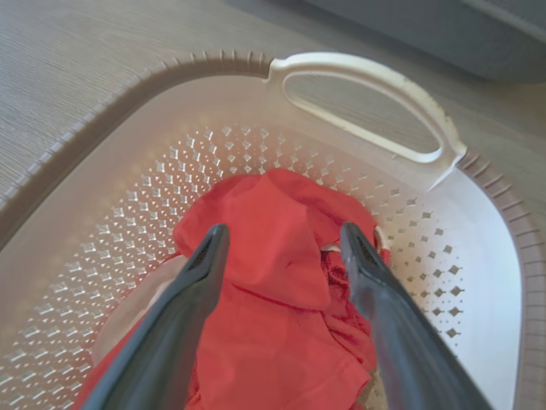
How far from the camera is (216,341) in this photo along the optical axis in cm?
16.9

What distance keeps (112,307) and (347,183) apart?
0.595 feet

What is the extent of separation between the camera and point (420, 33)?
0.968ft

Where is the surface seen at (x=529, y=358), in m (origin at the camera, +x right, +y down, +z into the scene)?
(0.113, 0.068, 0.113)

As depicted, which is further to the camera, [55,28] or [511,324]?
[55,28]

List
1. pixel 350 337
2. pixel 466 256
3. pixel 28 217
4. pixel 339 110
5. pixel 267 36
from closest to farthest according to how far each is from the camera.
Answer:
pixel 28 217 → pixel 466 256 → pixel 350 337 → pixel 339 110 → pixel 267 36

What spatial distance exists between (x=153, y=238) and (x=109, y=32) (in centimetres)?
36.7

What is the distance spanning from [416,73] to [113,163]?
418mm

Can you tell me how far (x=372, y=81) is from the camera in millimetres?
125

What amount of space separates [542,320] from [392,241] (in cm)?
11.0

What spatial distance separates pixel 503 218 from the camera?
135mm

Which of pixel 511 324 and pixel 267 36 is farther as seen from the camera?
pixel 267 36

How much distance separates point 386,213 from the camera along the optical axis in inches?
7.98

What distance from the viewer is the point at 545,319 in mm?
113

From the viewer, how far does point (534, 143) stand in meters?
0.365

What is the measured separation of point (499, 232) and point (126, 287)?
0.762ft

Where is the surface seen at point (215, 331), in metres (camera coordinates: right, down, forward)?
(-0.035, 0.076, 0.173)

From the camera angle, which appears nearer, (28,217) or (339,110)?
(28,217)

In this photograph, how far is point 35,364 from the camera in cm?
15.8

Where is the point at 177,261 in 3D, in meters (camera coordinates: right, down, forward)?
(-0.072, 0.042, 0.217)

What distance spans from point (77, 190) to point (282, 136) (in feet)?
0.388

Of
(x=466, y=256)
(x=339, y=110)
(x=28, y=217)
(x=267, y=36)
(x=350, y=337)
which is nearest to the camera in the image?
(x=28, y=217)

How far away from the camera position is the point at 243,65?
0.147 metres
